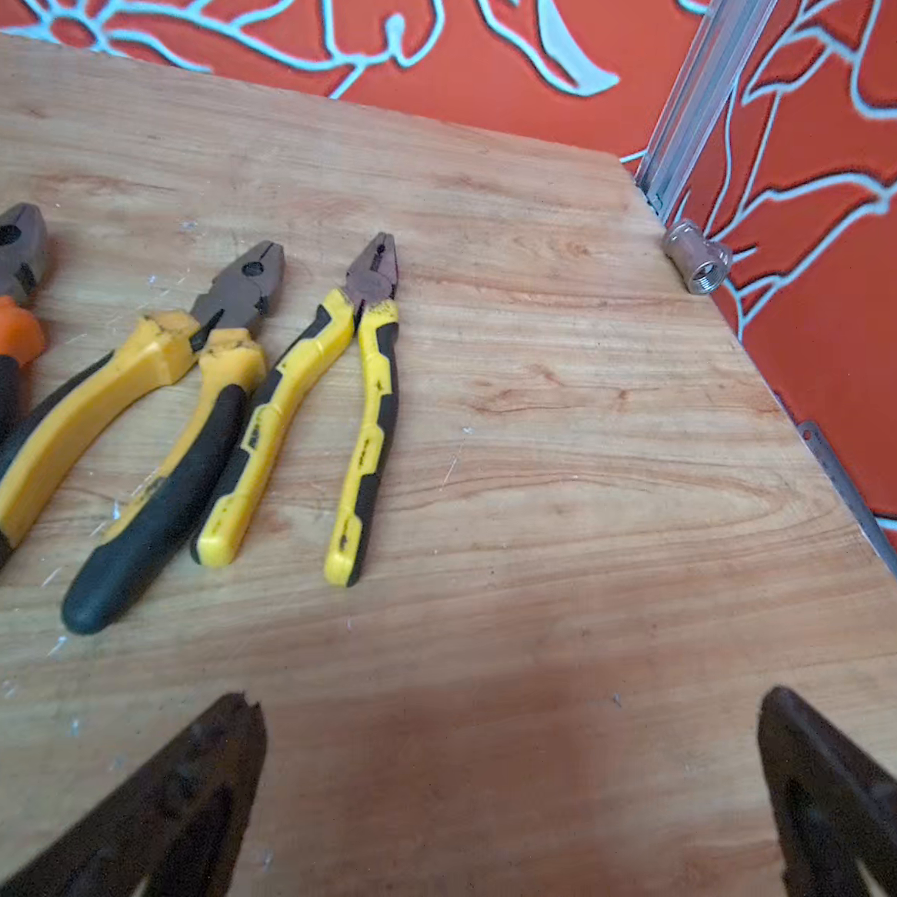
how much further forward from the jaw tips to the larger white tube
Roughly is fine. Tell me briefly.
I can't see the larger white tube here.
